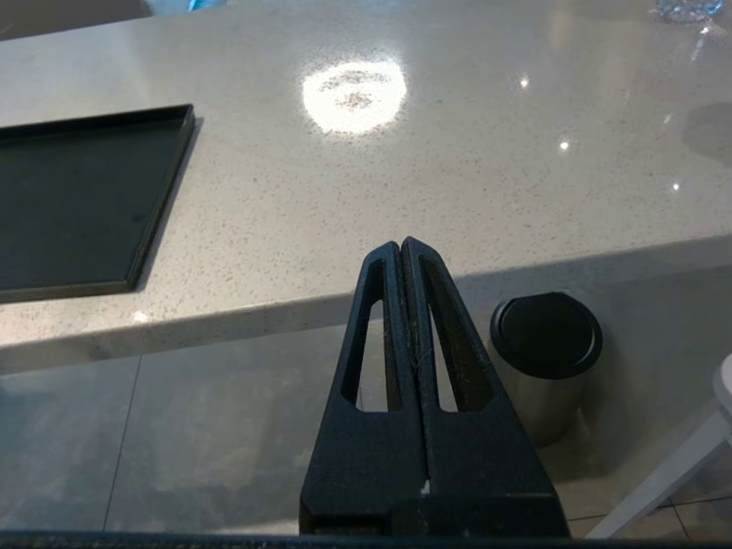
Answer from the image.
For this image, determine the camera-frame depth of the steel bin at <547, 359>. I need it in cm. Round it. The depth is 86 cm.
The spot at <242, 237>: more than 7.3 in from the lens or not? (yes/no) Yes
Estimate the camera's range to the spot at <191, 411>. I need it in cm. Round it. 118 cm from the camera.
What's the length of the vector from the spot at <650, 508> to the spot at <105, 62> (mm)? roughly 915 mm
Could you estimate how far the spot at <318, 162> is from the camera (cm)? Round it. 45 cm or so.
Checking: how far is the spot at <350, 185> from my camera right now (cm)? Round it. About 42 cm.
